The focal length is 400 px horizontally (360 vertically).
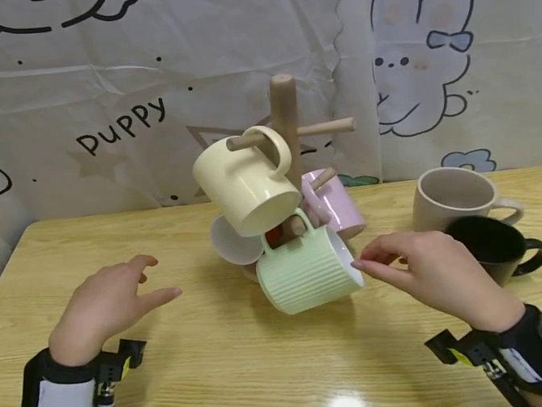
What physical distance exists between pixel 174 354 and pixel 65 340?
0.653 ft

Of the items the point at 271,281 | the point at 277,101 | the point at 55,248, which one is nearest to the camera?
the point at 277,101

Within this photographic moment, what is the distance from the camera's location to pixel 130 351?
37.2 cm

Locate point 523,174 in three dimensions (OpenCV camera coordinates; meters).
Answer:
(0.404, -0.052, 0.696)

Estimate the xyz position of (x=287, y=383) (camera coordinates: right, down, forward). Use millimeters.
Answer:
(17, 225, 461)

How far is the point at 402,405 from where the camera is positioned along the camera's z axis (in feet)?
1.448

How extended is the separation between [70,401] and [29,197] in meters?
0.466

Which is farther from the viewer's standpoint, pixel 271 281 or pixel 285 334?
pixel 285 334

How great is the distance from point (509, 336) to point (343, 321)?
0.219 metres

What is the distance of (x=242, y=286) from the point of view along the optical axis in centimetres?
56.2

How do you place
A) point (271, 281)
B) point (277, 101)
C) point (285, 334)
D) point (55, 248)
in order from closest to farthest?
point (277, 101), point (271, 281), point (285, 334), point (55, 248)

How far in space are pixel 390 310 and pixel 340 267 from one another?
0.129 meters

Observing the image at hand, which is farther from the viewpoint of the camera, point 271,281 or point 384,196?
point 384,196

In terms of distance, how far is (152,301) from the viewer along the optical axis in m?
0.374

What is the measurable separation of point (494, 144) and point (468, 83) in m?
0.144

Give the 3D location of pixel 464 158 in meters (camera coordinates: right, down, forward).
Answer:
(0.313, -0.083, 0.694)

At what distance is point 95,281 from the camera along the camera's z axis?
366mm

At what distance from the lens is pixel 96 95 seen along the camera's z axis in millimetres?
518

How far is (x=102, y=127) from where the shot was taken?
558 millimetres

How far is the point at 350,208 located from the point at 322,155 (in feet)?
0.479

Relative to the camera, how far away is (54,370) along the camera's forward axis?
0.302 metres

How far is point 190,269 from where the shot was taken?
59.3 centimetres
